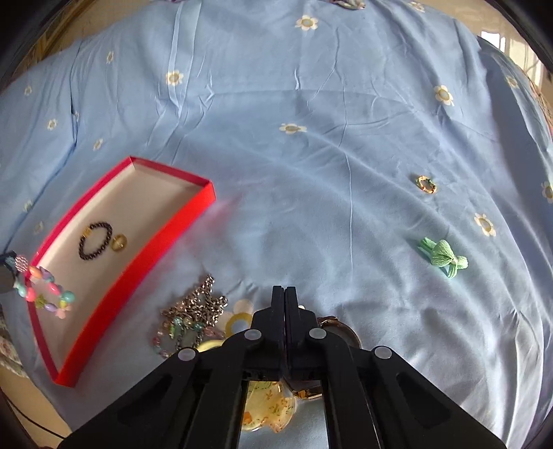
The distance between the lens and pixel (410, 278) is 158 mm.
When pixel (309, 398) and pixel (141, 254) are compared by distance to the camera, the closer is pixel (309, 398).
Comparing pixel (332, 308) with pixel (264, 369), the nearer to the camera is pixel (264, 369).
Measured from the camera, pixel (236, 157) is 265 mm away.
